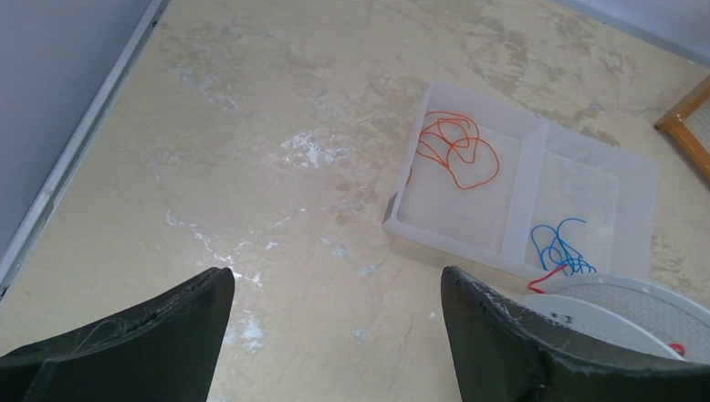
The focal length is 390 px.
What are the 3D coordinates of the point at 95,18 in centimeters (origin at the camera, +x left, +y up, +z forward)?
(28.6, 20.1, 43.3)

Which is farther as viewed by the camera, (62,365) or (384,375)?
(384,375)

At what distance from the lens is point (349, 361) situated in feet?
1.328

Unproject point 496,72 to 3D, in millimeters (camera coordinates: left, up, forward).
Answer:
(-188, 170, 520)

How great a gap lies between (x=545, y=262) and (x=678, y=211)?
8.60 inches

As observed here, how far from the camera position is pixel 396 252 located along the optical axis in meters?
0.440

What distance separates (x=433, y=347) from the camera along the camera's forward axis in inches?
16.60

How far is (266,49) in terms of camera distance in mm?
474

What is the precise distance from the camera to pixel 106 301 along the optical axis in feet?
1.255

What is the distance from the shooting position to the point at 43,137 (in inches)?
16.40

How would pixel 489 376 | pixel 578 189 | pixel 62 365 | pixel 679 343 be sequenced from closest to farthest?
pixel 62 365 < pixel 489 376 < pixel 679 343 < pixel 578 189

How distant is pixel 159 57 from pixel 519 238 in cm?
46.2

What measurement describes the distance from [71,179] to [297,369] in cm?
30.5

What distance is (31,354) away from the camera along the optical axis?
0.067m

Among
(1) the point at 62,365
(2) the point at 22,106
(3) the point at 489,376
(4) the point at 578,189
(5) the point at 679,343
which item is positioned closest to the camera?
(1) the point at 62,365

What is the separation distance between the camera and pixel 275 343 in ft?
1.304

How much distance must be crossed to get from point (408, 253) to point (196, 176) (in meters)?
0.248

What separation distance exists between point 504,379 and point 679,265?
1.841 feet

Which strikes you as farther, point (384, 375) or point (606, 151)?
point (606, 151)

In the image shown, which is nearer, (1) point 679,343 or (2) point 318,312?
(1) point 679,343

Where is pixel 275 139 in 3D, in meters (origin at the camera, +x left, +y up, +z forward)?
(0.091, 0.070, 0.449)

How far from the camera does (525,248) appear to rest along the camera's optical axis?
1.416 ft

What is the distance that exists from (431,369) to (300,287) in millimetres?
166
